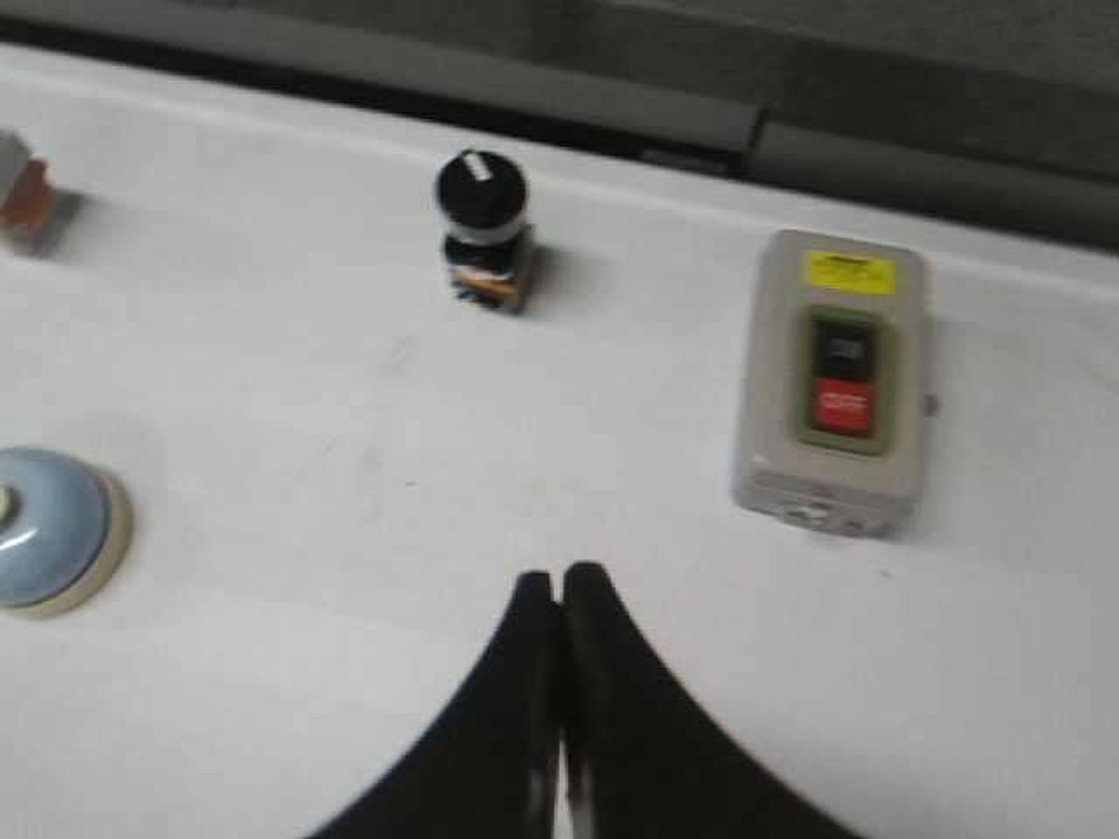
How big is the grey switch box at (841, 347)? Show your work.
Physical size ≈ 11.0 cm
Edges: (822, 530), (853, 239)
Apparent size = √((853 - 822)² + (530 - 239)²) = 293 px
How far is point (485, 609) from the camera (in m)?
0.320
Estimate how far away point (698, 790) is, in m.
0.066
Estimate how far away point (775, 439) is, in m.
0.296
